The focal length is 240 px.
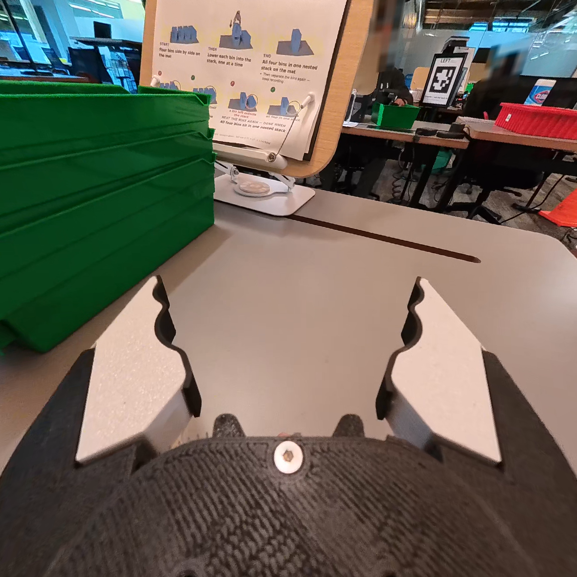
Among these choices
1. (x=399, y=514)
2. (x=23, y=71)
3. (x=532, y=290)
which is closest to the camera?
(x=399, y=514)

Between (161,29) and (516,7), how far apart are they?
7345 millimetres

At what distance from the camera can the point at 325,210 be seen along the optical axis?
0.466m

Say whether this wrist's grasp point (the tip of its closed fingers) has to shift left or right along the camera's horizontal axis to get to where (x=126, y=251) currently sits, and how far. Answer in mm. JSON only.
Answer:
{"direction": "left", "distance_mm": 163}

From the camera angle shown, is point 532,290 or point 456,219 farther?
point 456,219

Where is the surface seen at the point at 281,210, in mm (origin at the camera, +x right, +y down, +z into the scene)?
(-12, -143, 443)

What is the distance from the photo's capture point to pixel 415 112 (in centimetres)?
134.4

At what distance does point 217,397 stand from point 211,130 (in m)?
0.320

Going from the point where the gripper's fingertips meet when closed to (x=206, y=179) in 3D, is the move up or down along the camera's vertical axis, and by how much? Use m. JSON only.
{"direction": "up", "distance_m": 0.128}

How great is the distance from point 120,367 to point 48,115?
189 millimetres

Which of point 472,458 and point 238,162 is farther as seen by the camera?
point 238,162

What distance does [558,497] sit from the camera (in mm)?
47

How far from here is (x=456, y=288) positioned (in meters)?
0.309

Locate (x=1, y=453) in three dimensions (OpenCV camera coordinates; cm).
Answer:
(-17.7, 10.2, 14.9)

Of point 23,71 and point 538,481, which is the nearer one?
point 538,481

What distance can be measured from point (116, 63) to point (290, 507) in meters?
5.995

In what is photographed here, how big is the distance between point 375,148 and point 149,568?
5.734ft

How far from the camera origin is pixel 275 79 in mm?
327

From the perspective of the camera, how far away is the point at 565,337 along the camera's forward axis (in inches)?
10.08

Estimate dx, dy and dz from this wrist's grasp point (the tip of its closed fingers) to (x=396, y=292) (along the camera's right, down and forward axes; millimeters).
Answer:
(131, 19, 142)

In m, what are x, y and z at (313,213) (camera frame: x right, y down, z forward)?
(0.048, -0.142, 0.456)

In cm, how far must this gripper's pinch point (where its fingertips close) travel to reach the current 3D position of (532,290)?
35.8

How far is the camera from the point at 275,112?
1.089ft

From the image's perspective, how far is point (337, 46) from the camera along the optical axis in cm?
30.0

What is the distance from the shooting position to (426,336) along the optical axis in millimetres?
84

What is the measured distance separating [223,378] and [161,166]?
221mm

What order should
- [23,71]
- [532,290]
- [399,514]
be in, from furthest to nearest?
1. [23,71]
2. [532,290]
3. [399,514]
